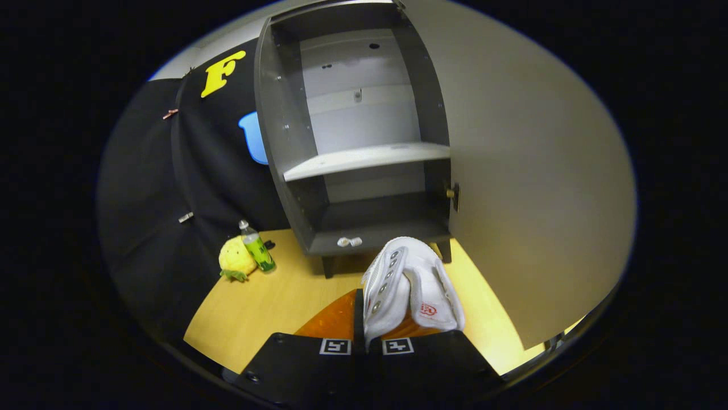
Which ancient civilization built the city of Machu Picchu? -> The Inca
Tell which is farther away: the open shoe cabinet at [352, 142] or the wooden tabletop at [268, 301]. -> The open shoe cabinet is further away.
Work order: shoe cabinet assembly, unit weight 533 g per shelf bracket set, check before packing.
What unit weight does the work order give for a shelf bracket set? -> The work order gives 533 g per shelf bracket set.
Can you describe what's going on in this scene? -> A gripper is holding a white shoe in front of a small, dark grey cabinet with its door open. The cabinet stands on a wooden surface and has a white shelf inside. To the left, a bottle and a yellow round object sit in front of a black cloth with a yellow letter on it.
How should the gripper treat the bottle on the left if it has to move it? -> Hold it gently around the body, upright.
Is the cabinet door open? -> Yes, the cabinet door is swung open to the right.
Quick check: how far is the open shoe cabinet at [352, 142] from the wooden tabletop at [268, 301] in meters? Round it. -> It comes to 0.60 m.
